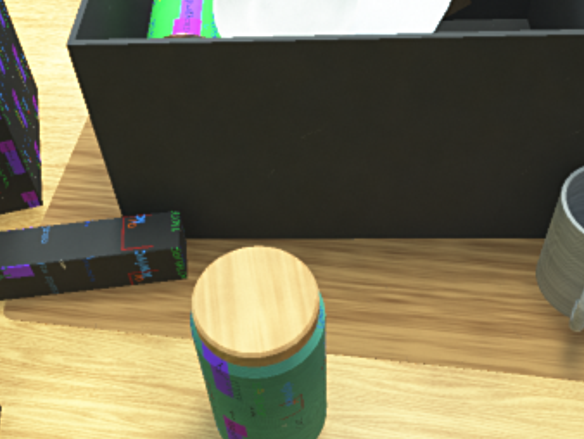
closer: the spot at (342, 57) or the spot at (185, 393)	the spot at (342, 57)
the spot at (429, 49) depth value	500mm
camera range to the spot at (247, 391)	462mm
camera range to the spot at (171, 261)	628mm
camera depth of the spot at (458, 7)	682mm
